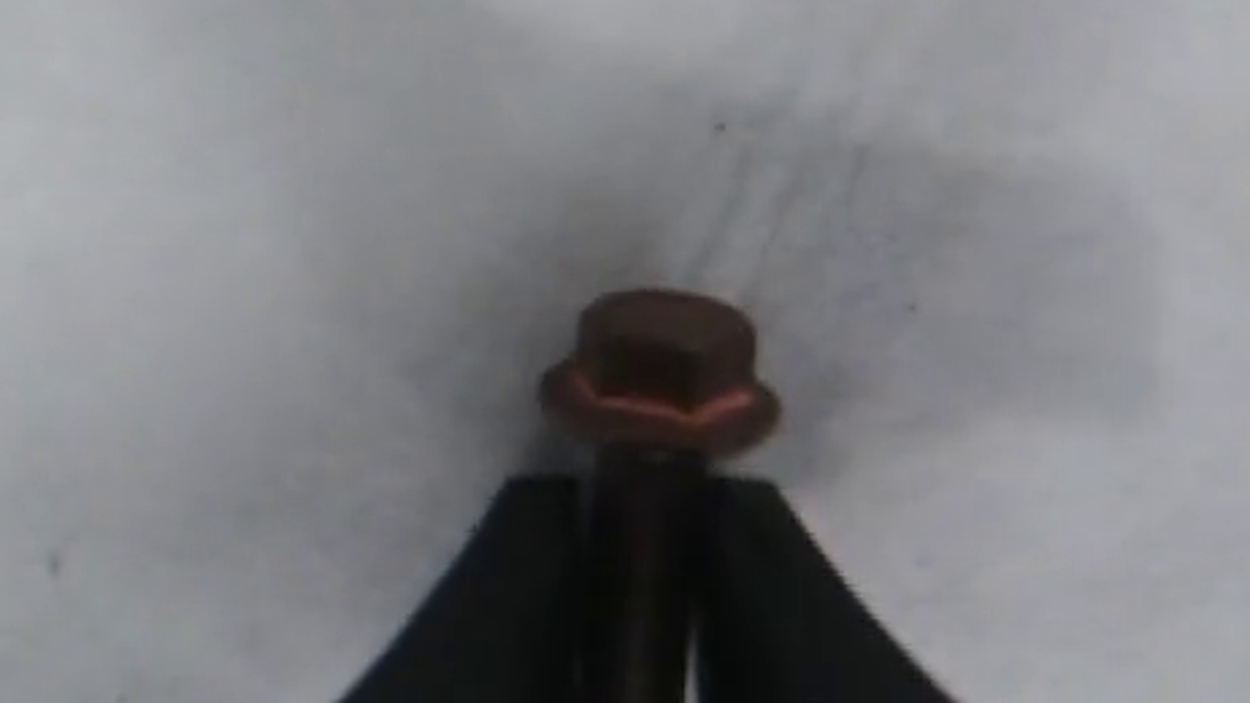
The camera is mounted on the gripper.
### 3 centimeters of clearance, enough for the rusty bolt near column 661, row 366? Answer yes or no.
yes

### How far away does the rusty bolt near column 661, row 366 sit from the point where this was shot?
about 10.9 centimeters

